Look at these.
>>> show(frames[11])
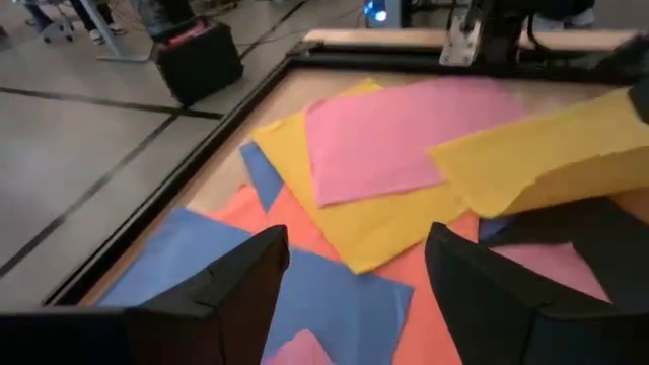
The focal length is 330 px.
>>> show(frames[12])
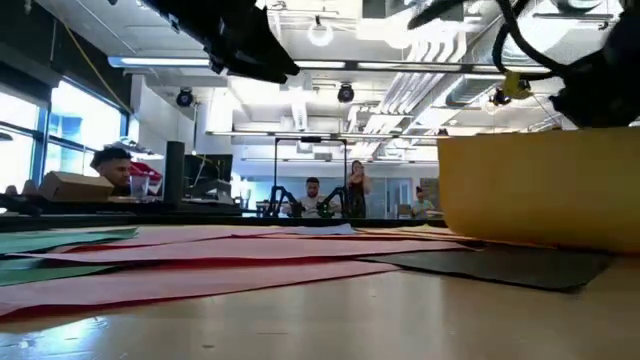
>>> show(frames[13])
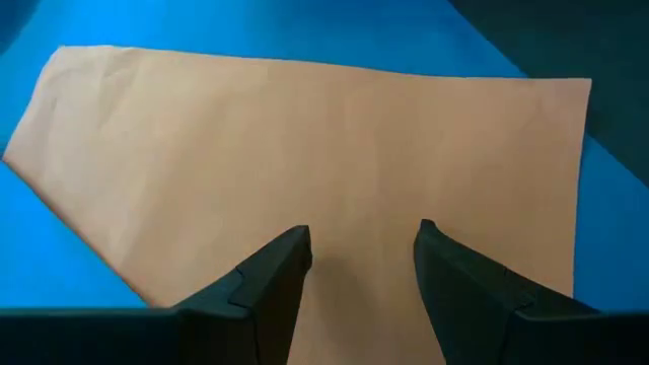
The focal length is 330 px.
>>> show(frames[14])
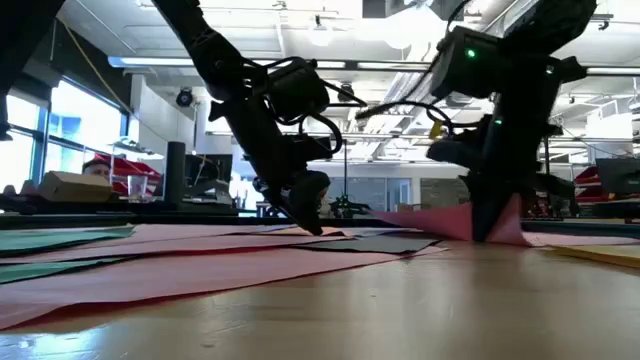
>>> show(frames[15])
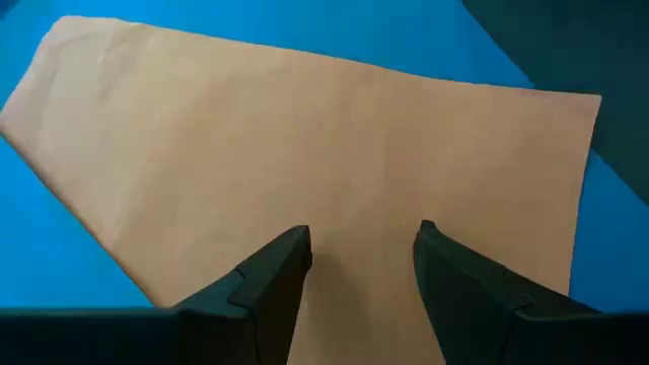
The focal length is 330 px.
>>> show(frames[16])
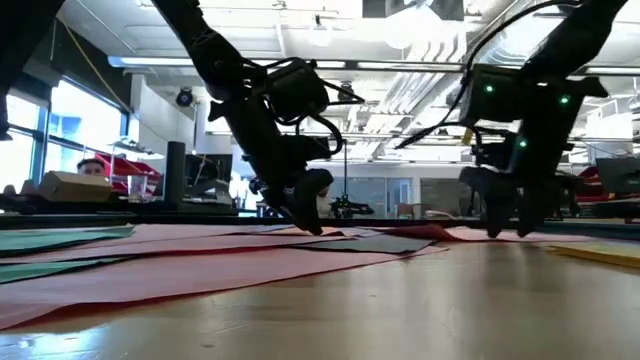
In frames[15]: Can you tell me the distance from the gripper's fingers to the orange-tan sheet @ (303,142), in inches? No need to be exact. 2
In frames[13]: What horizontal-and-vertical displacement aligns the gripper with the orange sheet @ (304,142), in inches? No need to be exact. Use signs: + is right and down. [-1, -1]
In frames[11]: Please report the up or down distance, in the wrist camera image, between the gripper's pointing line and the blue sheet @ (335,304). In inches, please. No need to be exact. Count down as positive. 6
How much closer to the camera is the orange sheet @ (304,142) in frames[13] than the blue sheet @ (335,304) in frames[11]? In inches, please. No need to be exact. 7
